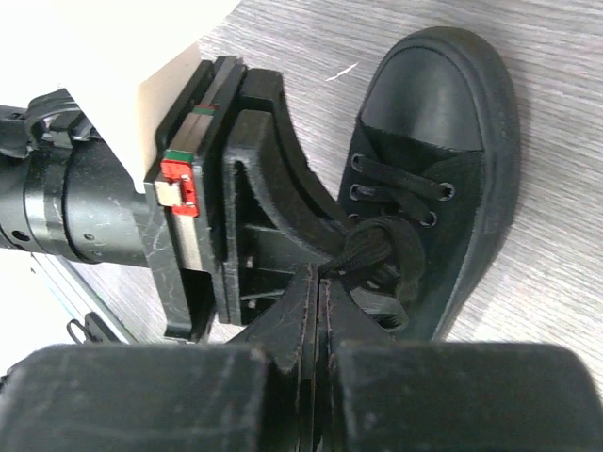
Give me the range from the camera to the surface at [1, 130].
14.5 cm

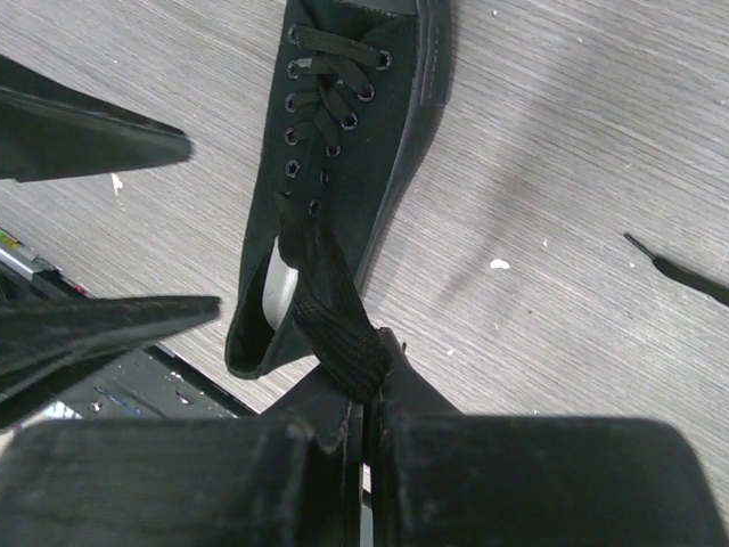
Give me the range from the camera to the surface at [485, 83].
25.8 cm

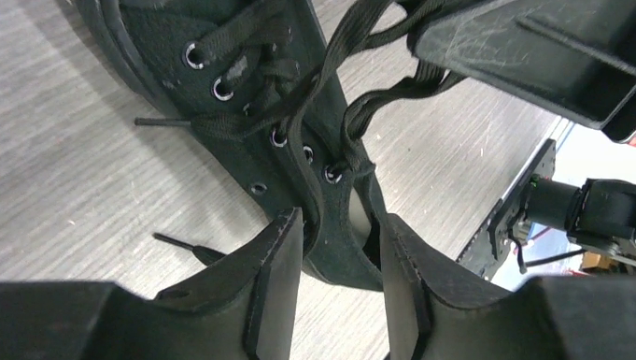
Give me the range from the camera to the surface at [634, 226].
42.1 cm

